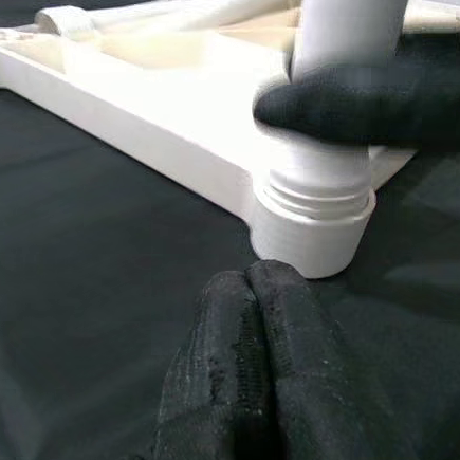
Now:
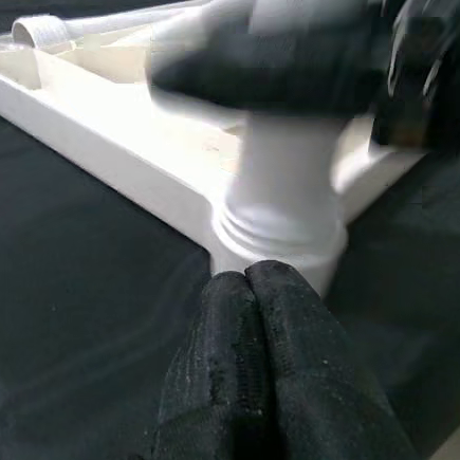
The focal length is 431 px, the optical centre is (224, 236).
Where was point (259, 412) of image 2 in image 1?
on the gripper
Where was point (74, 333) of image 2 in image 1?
[111, 363]
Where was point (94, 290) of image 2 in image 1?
[129, 313]
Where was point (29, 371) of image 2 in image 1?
[65, 407]
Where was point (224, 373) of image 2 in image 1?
on the gripper
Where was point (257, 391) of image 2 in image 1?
on the gripper
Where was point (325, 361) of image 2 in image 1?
on the gripper
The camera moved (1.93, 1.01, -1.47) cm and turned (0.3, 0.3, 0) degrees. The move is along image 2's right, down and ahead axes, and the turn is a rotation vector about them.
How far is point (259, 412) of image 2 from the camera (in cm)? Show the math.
Same point in image 1: it moves with the camera, so can't triangulate
Depth ~ 5.8 cm
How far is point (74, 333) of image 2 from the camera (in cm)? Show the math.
Same point in image 1: (111, 363)
Lens distortion: small
Corrected for the turn = (111, 363) rotated by (-0.3, -0.3, 0) degrees = (108, 366)
Shift in x = 108 - 74 = 34 px
Pixels from centre = 108 - 224 = -116 px
Depth = (focal length * move right - pixels from centre * move ahead) / shift = (431 * 1.93 - (-116) * (-1.47)) / 34 = (831.83 - 170.52) / 34 = 661.31 / 34 = 19.5 cm
